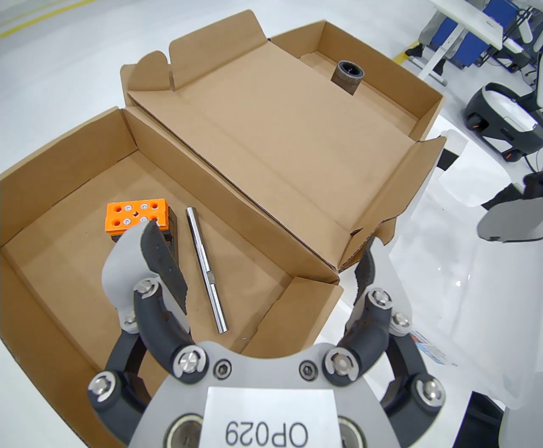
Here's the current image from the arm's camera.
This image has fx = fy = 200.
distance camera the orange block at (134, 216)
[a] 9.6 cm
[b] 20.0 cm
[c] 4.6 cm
b
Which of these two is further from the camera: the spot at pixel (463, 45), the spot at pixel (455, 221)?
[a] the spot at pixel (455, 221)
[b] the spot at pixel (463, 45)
b
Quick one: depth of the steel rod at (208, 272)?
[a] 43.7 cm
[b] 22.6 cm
b
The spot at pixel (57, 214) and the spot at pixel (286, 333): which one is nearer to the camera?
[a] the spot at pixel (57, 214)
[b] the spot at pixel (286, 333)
b
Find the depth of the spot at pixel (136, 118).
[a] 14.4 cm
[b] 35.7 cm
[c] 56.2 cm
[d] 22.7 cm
d
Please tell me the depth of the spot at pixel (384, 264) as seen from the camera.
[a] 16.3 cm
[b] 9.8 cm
b
